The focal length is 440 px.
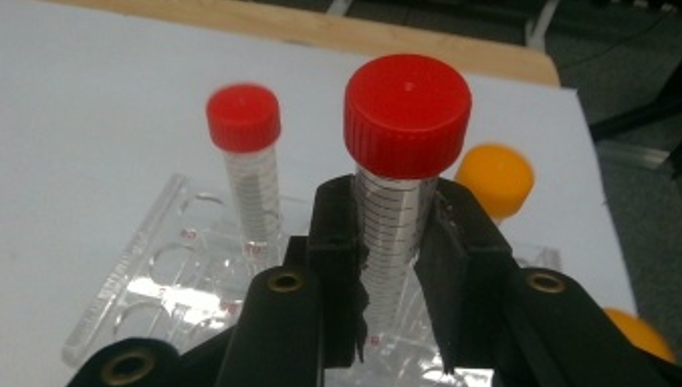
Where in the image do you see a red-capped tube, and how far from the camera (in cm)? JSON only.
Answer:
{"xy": [402, 192], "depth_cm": 7.3}

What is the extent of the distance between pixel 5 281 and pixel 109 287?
121mm

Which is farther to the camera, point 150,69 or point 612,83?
point 612,83

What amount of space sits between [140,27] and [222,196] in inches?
11.21

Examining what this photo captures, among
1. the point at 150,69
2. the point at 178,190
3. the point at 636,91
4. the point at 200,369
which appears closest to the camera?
the point at 200,369

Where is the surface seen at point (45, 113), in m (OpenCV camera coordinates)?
(-0.204, -0.055, 0.303)

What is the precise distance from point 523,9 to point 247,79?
5.887 feet

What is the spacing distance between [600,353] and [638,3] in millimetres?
2326

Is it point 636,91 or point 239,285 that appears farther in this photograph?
point 636,91

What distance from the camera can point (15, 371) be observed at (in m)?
0.19

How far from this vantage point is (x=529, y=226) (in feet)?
0.87

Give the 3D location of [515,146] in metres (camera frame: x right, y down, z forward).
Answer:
(0.125, -0.034, 0.312)

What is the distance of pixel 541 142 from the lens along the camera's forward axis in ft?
1.04

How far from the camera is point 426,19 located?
168.6cm

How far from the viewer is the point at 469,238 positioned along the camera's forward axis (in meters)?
0.07

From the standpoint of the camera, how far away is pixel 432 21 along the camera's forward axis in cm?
168.1

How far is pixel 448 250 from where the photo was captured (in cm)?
7.8

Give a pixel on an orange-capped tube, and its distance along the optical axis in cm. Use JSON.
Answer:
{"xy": [497, 180], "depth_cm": 12.1}

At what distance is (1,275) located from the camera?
0.22 metres
